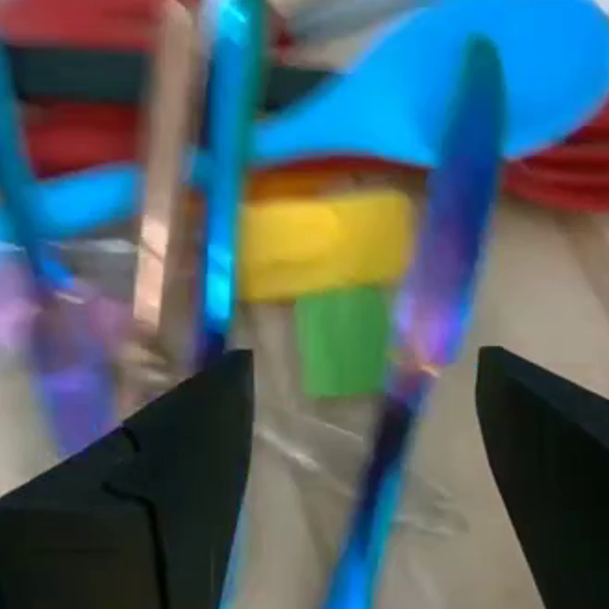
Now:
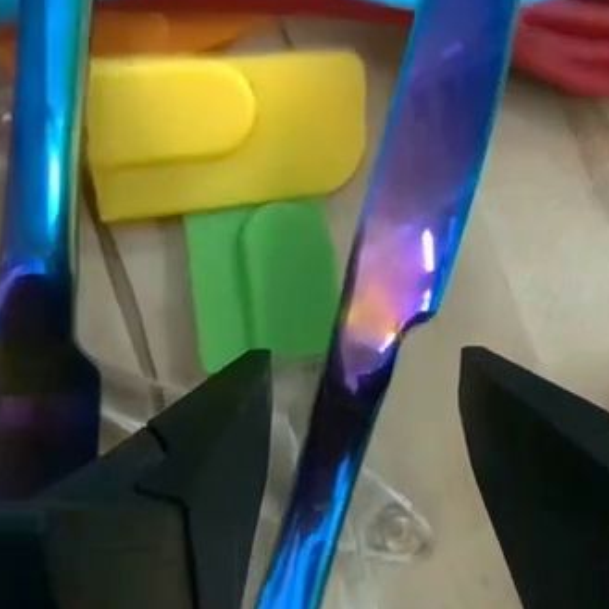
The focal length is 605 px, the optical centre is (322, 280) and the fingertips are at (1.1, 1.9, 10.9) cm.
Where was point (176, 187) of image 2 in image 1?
[291, 280]
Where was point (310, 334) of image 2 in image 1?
[375, 375]
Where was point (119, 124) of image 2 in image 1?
[258, 243]
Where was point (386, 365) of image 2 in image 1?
[417, 388]
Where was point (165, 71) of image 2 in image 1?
[285, 209]
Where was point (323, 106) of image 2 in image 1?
[382, 226]
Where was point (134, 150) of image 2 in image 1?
[265, 257]
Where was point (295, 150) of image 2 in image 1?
[365, 254]
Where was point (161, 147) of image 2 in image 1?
[282, 255]
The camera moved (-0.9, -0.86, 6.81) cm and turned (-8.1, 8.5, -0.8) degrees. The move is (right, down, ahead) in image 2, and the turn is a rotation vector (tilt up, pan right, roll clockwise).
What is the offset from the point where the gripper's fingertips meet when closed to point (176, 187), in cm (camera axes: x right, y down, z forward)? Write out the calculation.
Match in image 1: (291, 280)
Lens distortion: small
Corrected for the turn = (291, 280) rotated by (8.1, -8.5, 0.8) degrees = (199, 192)
Parallax in x = 199 - 176 = 23 px
Pixels from centre = 199 - 322 = -123 px
Depth = (focal length * move right - pixels from centre * move ahead) / parallax = (605 * (-0.9) - (-123) * 6.81) / 23 = (-544.5 - (-837.63)) / 23 = 293.13 / 23 = 12.7 cm
Right of the camera = (x - centre x) * depth / focal length = (176 - 322) * 12.7 / 605 = -3.1 cm
Down from the camera = (y - centre y) * depth / focal length = (187 - 280) * 12.7 / 605 = -2.0 cm
From the fingertips = (right, down, depth) - fingertips = (-3.1, -2.0, 12.7) - (1.1, 1.9, 10.9) = (-4.2, -3.9, 1.8) cm
Would the fingertips close on that exact spot? no
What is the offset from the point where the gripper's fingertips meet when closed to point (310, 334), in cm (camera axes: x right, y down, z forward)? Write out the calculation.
Match in image 1: (375, 375)
Lens distortion: small
Corrected for the turn = (375, 375) rotated by (8.1, -8.5, 0.8) degrees = (284, 289)
Parallax in y = 289 - 334 = -45 px
Pixels from centre = 289 - 280 = 9 px
Depth = (focal length * move down - pixels from centre * move ahead) / parallax = (605 * (-0.86) - 9 * 6.81) / (-45) = (-520.3 - 61.29) / (-45) = -581.59 / (-45) = 12.9 cm
Right of the camera = (x - centre x) * depth / focal length = (310 - 322) * 12.9 / 605 = -0.3 cm
Down from the camera = (y - centre y) * depth / focal length = (334 - 280) * 12.9 / 605 = 1.2 cm
From the fingertips = (right, down, depth) - fingertips = (-0.3, 1.2, 12.9) - (1.1, 1.9, 10.9) = (-1.4, -0.7, 2.0) cm
Would the fingertips close on that exact spot? no
